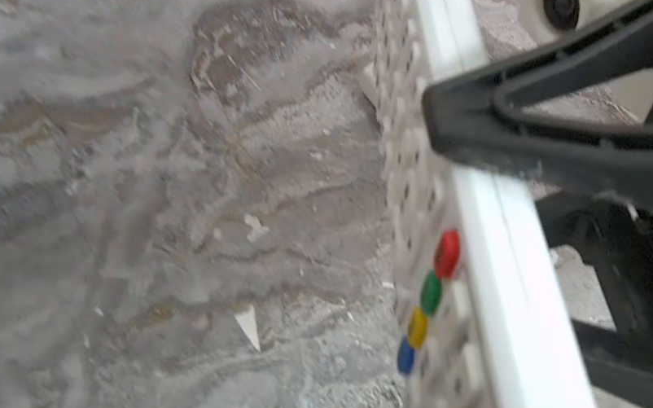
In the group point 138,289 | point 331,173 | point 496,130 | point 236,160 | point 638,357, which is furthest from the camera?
point 331,173

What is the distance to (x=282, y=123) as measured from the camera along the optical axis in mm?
344

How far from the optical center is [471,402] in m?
0.078

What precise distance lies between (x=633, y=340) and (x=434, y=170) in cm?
7.2

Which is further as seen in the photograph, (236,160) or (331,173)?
(331,173)

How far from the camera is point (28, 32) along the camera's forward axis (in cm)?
30.8

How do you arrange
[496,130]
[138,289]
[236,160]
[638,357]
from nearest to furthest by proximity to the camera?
1. [496,130]
2. [638,357]
3. [138,289]
4. [236,160]

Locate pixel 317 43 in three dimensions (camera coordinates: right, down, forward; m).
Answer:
(-0.004, -0.103, 0.384)

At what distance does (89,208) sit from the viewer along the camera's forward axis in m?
0.284

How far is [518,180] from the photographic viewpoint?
0.305 feet

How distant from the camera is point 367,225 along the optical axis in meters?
0.338

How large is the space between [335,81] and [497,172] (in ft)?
0.960

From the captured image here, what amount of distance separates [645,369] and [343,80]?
0.957 ft

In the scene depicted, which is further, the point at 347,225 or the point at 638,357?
the point at 347,225

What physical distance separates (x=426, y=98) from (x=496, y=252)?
3.1cm

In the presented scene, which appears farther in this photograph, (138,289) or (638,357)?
(138,289)

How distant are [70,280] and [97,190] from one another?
0.133ft

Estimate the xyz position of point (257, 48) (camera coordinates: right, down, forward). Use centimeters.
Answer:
(-3.9, -9.2, 36.2)

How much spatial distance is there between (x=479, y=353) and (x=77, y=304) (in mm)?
222

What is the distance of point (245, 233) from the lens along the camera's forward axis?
307 millimetres

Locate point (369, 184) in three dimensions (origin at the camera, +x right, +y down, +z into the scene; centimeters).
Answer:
(2.9, -1.2, 35.1)

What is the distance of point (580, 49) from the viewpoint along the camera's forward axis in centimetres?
10.3

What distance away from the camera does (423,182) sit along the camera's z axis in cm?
10.9
